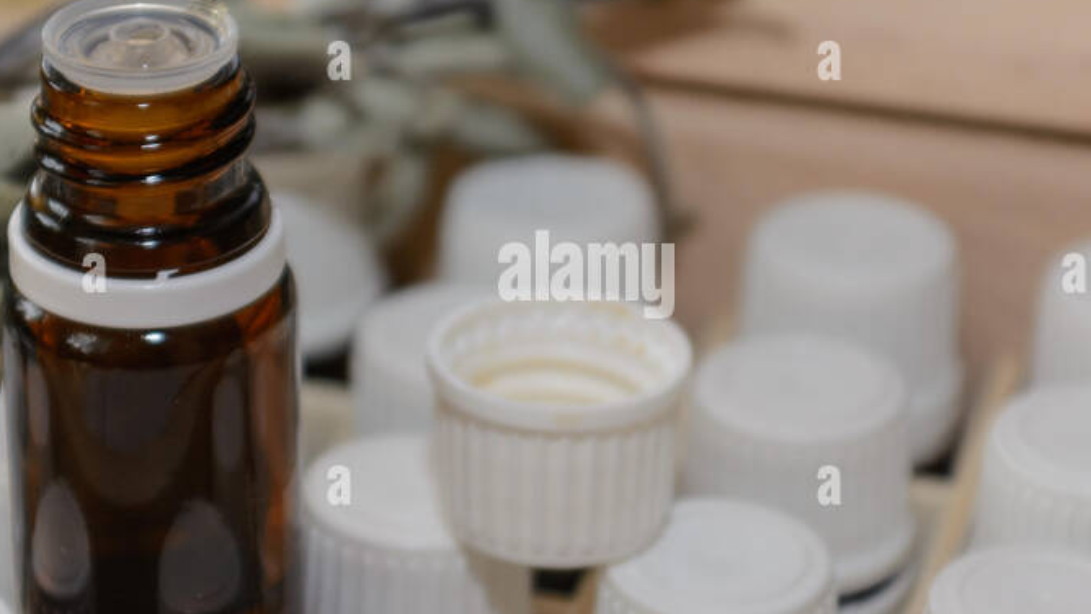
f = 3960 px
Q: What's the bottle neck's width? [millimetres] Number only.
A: 18
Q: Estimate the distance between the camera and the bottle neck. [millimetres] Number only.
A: 322
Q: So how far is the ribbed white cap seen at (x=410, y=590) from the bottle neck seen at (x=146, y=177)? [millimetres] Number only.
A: 56
